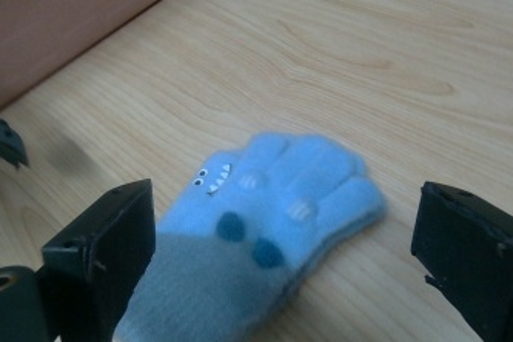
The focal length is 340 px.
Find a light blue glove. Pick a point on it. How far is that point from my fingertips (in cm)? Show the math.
Where the fingertips would meet: pixel (277, 204), depth ≈ 11.2 cm
Light blue glove: pixel (281, 196), depth ≈ 16.7 cm
Forward = object depth - fingertip depth = 16.7 - 11.2 = 5.5 cm
Right of the fingertips ≈ 0.6 cm
Down from the fingertips ≈ -0.1 cm
Distance = sqrt(forward^2 + right^2 + down^2) = sqrt(5.5^2 + 0.6^2 + (-0.1)^2) = 5.5 cm
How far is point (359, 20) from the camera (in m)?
0.25
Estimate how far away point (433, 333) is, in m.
0.14
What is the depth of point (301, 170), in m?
0.18
